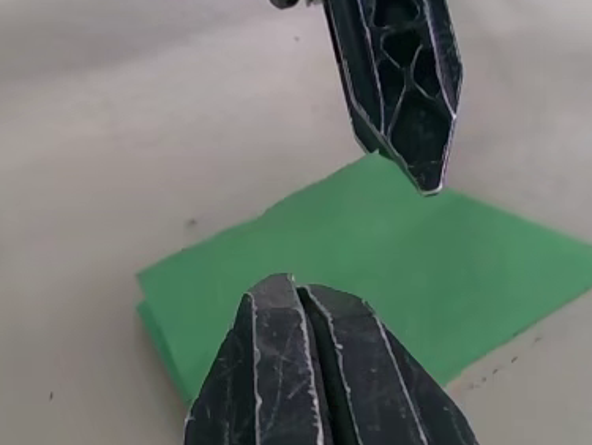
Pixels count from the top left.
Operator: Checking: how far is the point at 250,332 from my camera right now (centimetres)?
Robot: 7.5 cm
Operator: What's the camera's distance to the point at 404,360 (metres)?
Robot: 0.072 m
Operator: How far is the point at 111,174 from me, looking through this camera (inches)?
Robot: 9.1 in
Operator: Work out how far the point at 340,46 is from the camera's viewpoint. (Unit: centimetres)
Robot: 15.3 cm
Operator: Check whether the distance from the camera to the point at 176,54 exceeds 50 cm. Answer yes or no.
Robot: No
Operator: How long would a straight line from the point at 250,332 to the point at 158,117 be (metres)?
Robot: 0.189 m
